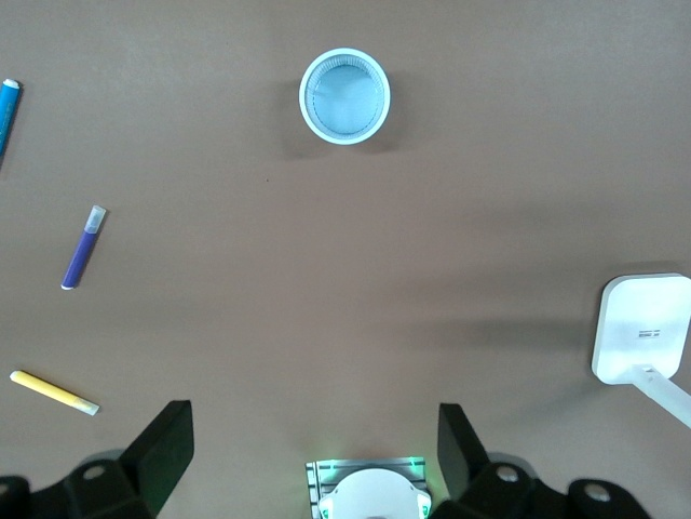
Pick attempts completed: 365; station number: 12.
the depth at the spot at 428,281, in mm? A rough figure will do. 579 mm
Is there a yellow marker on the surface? Yes, there is.
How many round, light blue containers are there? One
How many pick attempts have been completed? 365 pick attempts
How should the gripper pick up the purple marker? Close the fingers gently across the middle of its barrel, then lift straight up.
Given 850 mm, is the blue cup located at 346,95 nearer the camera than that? yes
